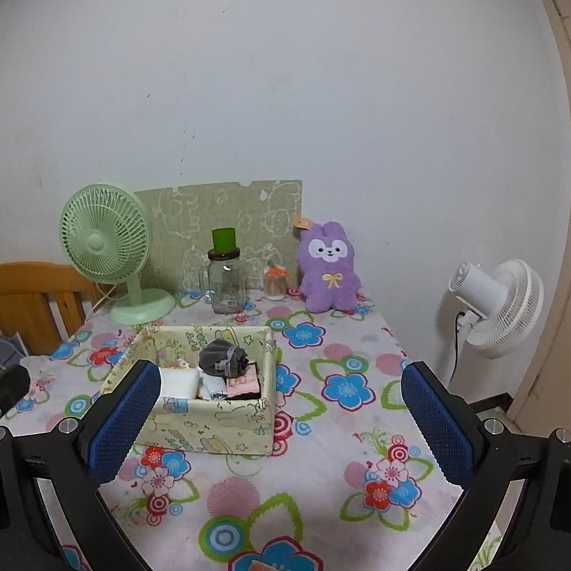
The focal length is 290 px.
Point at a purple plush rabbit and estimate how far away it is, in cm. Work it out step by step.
Location: (330, 265)
Edge pixels: (299, 270), (353, 265)
Apparent size = √((353 − 299)² + (270 − 265)²) = 54 px
Actual size ≈ 12.4 cm
Depth = focal length × actual size ÷ apparent size = 290 × 12.4 ÷ 54 = 66.6 cm
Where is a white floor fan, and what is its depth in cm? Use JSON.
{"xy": [496, 301], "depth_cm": 60.0}
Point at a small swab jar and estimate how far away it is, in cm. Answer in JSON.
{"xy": [276, 282], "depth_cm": 68.2}
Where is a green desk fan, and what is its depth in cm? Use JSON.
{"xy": [108, 244], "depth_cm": 48.9}
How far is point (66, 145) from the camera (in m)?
0.597
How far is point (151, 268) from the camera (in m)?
0.748
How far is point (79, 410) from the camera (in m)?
0.340
